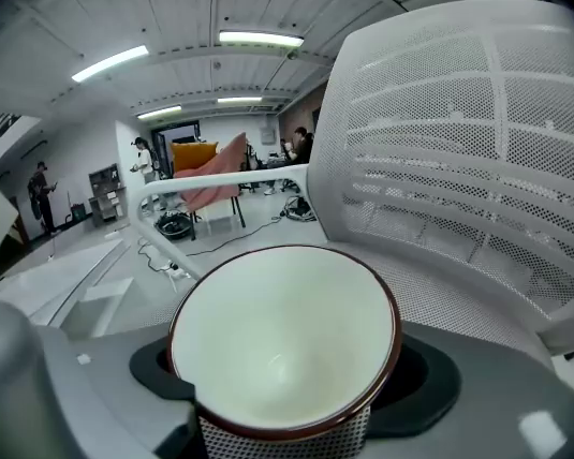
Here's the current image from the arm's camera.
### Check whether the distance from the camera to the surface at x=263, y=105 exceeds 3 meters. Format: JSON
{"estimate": true}

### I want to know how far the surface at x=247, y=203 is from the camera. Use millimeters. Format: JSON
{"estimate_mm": 2492}

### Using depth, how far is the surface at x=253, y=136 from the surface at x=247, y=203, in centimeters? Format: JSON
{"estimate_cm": 387.8}

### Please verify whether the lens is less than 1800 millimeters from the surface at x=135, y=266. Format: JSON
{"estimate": true}

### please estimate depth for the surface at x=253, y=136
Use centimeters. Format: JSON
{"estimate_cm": 513.8}

